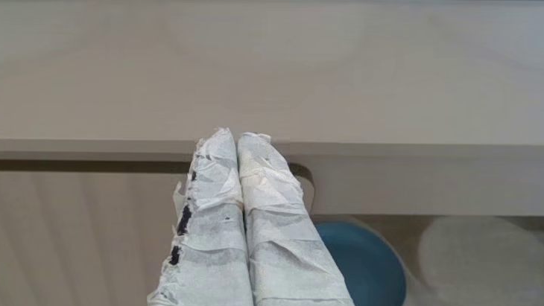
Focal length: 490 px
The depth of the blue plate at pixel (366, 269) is 82.5 cm.
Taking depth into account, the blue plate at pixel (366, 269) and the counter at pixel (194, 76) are 50.4 cm apart.
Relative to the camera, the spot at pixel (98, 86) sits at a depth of 43.9 cm.
